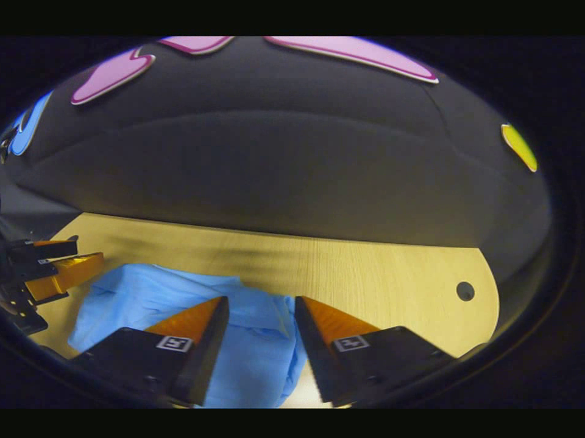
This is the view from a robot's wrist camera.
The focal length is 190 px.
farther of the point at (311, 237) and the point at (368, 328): the point at (311, 237)
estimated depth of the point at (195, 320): 8.8 cm
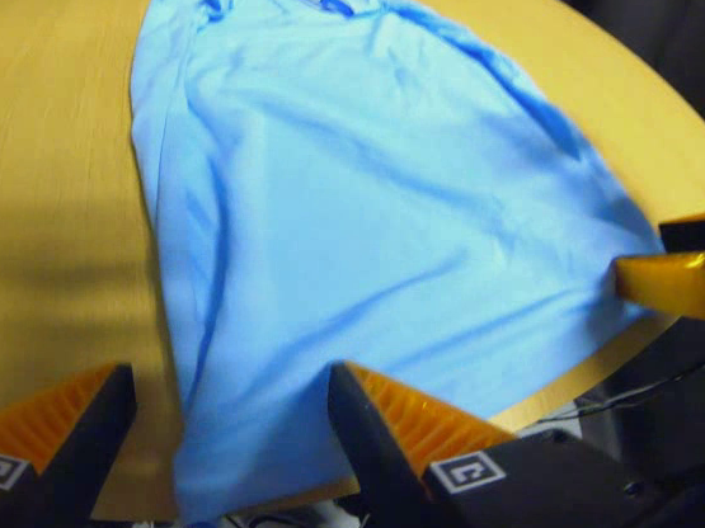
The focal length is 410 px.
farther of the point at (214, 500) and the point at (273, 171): the point at (273, 171)
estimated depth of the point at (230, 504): 12.1 cm
